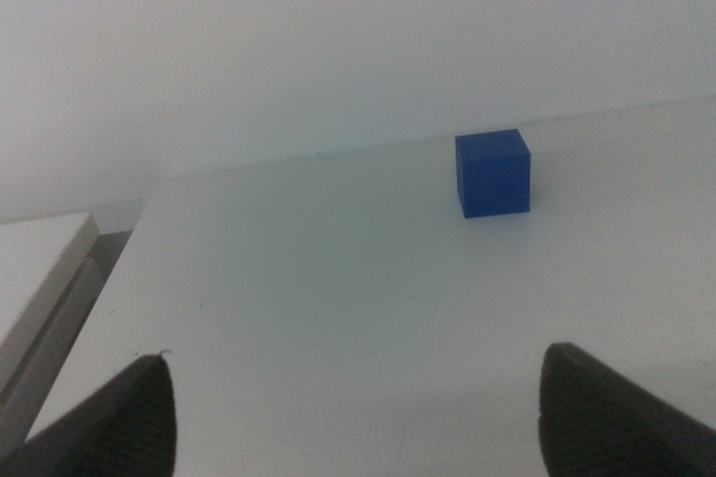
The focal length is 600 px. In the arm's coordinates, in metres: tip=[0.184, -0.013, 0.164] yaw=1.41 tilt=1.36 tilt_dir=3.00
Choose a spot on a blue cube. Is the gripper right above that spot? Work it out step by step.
Blue cube: pixel (494, 173)
Spot straight below the gripper: below the image
Offset right in the image ~ 0.104 m
Offset up in the image ~ 0.317 m
Image right, in the arm's axes = (cos(yaw), sin(yaw)) = (cos(1.41), sin(1.41)) = (0.160, 0.987)
Image up, in the arm's axes = (-sin(yaw), cos(yaw)) = (-0.987, 0.160)
Move = offset right * image right + offset up * image up = 0.104 * (0.160, 0.987) + 0.317 * (-0.987, 0.160) = (-0.296, 0.153) m
Target = tip + move = (0.184, -0.013) + (-0.296, 0.153) = (-0.112, 0.140) m
Length of the move = sqrt((-0.296)**2 + 0.153**2) = 0.333 m
Lined up (within 0.02 m)? 0.333 >= 0.02, so no
